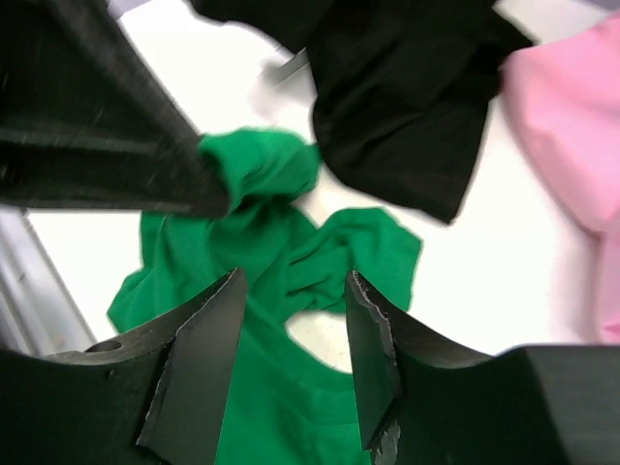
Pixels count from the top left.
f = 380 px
Under 0.06 meters from my fingertips to the fabric seen at (292, 414)? (yes/no)
Answer: no
Checking alignment with the black garment seen at (405, 73): does the arm go left or right?
Answer: right
Please estimate how far the black garment seen at (405, 73) lies ahead of the gripper tips along its pointing axis. In m, please. A rough figure will do.
Answer: 0.32
